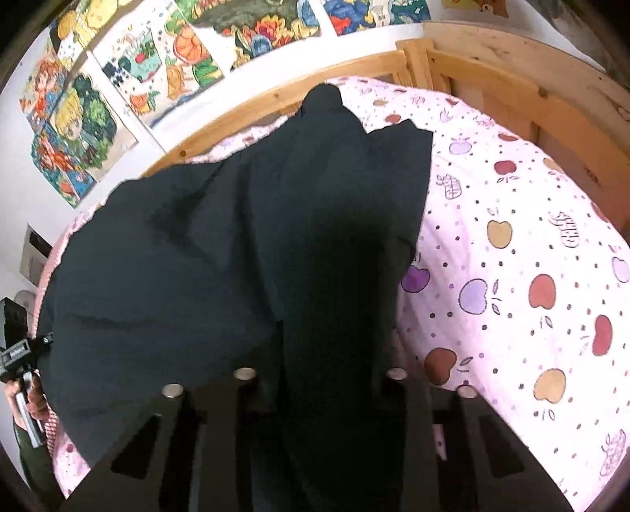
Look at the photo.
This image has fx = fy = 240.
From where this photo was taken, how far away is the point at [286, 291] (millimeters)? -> 105
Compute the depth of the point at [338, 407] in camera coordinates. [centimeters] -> 7.5
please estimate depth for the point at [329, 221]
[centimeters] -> 11.6
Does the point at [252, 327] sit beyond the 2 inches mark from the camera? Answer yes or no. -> yes
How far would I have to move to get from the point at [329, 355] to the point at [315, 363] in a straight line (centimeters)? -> 0.6
